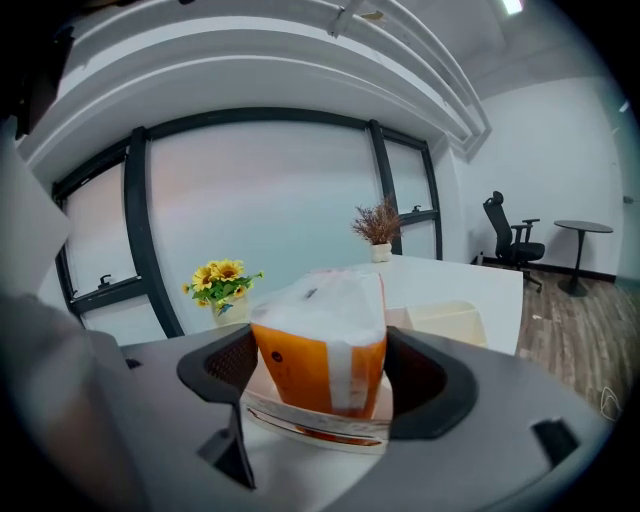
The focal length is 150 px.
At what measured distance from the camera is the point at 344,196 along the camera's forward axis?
104.6 cm

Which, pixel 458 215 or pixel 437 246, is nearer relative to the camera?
pixel 458 215

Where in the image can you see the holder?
(455, 318)

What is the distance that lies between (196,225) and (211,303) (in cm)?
59.8

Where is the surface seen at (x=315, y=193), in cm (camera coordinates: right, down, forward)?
(-2.9, -40.1, 95.4)

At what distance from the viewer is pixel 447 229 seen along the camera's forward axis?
147.7cm

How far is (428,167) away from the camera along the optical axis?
1.421m

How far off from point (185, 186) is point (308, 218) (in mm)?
759

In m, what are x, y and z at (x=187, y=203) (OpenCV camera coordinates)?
(-0.727, -0.279, 0.649)

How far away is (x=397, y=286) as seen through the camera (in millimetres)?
390

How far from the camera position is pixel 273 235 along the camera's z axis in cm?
86.7

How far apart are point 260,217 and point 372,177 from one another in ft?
3.114

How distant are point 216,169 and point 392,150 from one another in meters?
1.503

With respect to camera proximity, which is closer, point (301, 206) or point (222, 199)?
point (222, 199)

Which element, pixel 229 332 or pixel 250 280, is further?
pixel 250 280

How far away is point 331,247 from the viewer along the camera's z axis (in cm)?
103.4

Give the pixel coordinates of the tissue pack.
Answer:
[316, 329]

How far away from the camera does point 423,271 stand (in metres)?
0.443

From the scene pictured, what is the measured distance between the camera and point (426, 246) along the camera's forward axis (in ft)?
5.155
